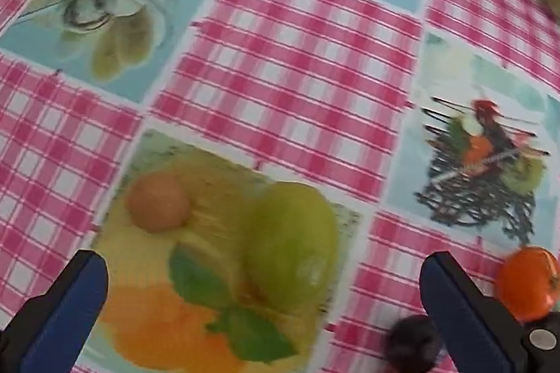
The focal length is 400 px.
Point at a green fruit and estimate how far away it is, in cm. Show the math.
Pixel: (290, 233)
Endpoints: (245, 243), (336, 251)
Span in the image = sqrt((336 - 245)**2 + (251 - 243)**2) = 91 px
Physical span ~ 3.6 cm
Depth = focal length * physical span / span in the image = 400 * 3.6 / 91 = 15.8 cm
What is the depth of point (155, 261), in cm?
17.4
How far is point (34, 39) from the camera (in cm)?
21.3
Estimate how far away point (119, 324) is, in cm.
16.1
